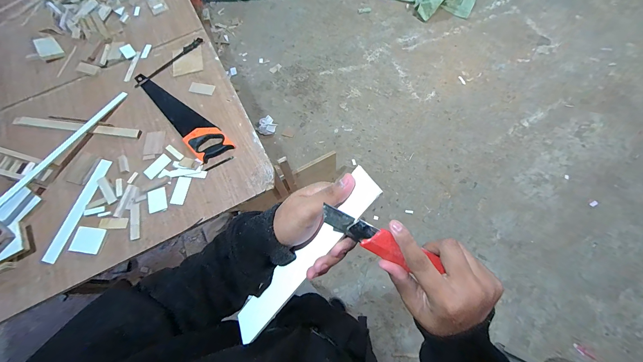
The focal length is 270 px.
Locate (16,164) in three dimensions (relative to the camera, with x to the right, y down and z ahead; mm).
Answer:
(-1055, -56, 935)

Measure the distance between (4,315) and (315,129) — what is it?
1.545 meters

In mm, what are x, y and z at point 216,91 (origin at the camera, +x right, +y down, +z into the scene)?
(-393, -337, 1016)

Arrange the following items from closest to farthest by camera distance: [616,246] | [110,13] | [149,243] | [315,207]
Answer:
[315,207] → [149,243] → [110,13] → [616,246]

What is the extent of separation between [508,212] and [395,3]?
1.812 meters

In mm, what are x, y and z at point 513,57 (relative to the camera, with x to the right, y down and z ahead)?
(1411, -904, 1983)

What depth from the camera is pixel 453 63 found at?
6.553 ft

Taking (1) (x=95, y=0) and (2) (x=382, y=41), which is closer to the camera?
(1) (x=95, y=0)

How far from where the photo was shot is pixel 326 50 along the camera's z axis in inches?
81.00

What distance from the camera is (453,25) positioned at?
83.25 inches

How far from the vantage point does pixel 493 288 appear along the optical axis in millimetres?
263

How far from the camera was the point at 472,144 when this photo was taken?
170.2cm

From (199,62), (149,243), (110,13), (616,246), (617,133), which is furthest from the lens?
(617,133)

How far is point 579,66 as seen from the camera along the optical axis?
1.928 m

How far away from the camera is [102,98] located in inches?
40.03

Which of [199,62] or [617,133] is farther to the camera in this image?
[617,133]

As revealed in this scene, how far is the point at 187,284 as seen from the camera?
0.341 metres

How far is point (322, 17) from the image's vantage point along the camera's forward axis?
2.204 m

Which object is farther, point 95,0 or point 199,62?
point 95,0

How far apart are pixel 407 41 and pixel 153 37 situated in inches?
67.45

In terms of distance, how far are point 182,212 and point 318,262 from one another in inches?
28.45

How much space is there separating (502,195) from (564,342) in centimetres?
75.1

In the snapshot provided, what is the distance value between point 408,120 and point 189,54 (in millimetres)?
1333
